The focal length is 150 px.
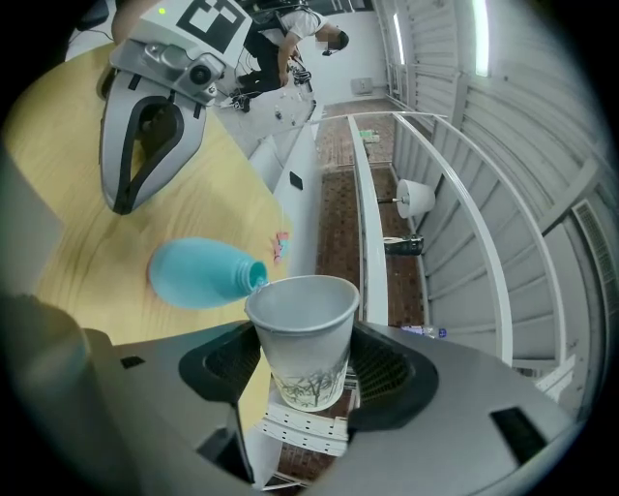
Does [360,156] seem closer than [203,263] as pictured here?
No

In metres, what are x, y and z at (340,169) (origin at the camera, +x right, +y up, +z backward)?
(0.416, 0.960, -1.597)

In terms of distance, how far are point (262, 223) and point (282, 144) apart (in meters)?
2.108

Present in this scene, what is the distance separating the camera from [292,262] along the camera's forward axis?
0.751 meters

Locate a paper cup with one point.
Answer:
(302, 335)

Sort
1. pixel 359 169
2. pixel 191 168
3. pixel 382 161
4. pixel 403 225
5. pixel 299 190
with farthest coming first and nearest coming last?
pixel 382 161
pixel 403 225
pixel 299 190
pixel 359 169
pixel 191 168

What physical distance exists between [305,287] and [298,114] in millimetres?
3538

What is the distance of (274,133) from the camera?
5.298ft

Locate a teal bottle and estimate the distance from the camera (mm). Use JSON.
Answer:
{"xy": [199, 273], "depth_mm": 100}

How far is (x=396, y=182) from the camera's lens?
4.246 ft

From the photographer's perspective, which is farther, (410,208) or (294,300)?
(410,208)

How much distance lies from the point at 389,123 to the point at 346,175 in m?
1.905

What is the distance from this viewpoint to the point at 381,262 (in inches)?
15.05

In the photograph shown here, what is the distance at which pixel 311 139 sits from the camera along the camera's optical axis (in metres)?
1.249

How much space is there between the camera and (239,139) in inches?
43.43

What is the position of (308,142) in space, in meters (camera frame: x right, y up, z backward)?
(0.017, 0.941, -1.127)

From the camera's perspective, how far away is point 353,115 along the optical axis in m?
1.023

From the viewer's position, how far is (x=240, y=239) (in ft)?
0.910

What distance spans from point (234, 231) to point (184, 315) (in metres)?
0.167
